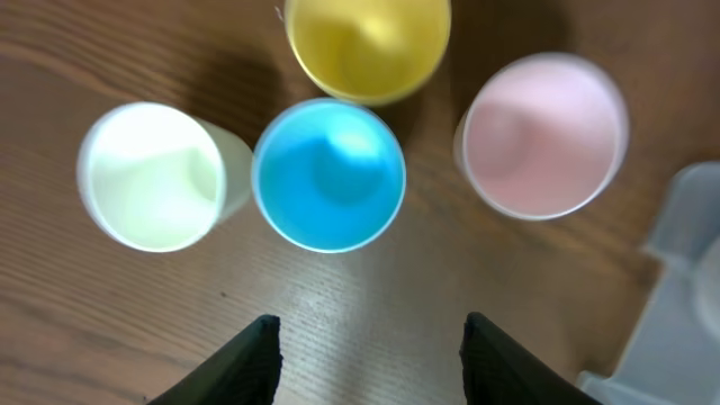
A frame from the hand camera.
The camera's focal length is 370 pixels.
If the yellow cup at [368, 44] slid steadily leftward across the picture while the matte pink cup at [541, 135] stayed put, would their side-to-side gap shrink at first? no
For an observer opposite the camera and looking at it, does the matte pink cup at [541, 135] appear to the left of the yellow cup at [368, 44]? yes
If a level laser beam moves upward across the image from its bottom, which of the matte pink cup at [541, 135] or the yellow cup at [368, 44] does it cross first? the matte pink cup
